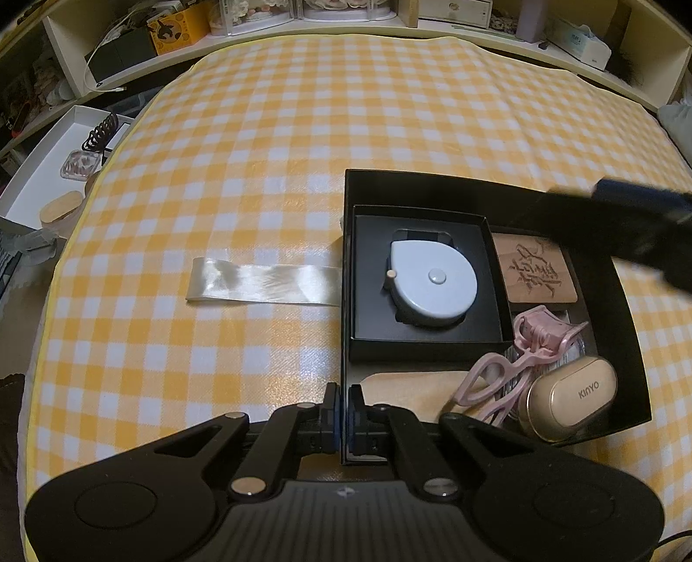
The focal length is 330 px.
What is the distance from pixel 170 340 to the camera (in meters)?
0.206

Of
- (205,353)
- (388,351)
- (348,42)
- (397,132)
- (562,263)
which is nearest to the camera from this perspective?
(388,351)

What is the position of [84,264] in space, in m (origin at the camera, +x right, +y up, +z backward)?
(-0.240, 0.023, -0.229)

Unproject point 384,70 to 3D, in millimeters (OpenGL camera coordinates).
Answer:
(54, 297, -383)

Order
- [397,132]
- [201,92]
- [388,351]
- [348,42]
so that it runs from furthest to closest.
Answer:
1. [348,42]
2. [201,92]
3. [397,132]
4. [388,351]

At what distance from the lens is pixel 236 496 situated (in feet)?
0.169

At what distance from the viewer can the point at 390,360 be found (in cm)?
18.7

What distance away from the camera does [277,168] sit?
0.931 feet

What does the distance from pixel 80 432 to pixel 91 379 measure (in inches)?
1.73

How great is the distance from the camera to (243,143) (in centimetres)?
30.2

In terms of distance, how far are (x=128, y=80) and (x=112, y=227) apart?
0.475 meters

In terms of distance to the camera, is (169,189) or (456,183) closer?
(456,183)

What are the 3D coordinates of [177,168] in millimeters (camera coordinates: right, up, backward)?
(-170, 119, -286)

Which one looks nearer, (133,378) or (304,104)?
(133,378)

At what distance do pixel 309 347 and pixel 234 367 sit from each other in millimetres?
52

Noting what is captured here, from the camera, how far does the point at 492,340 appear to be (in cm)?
18.2

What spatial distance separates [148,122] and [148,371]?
33.3 centimetres

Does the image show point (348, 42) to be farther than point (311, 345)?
Yes

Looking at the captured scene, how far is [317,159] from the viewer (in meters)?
0.289

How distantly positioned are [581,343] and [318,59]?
47.4cm

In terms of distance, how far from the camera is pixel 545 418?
142mm

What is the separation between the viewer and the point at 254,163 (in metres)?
0.286

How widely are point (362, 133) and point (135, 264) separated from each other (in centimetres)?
24.8
